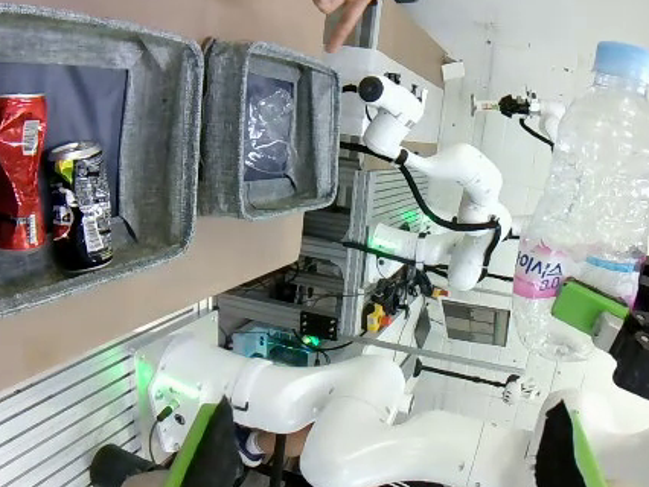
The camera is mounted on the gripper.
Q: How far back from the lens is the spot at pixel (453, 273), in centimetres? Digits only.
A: 178.0
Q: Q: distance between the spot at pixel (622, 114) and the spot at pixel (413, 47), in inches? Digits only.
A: 82.0
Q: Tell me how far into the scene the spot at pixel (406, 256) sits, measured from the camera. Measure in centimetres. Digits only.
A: 197.4
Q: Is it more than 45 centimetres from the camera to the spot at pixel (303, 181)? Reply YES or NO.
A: YES
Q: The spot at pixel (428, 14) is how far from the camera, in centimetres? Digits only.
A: 344.1
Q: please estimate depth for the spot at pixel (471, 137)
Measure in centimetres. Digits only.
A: 348.4
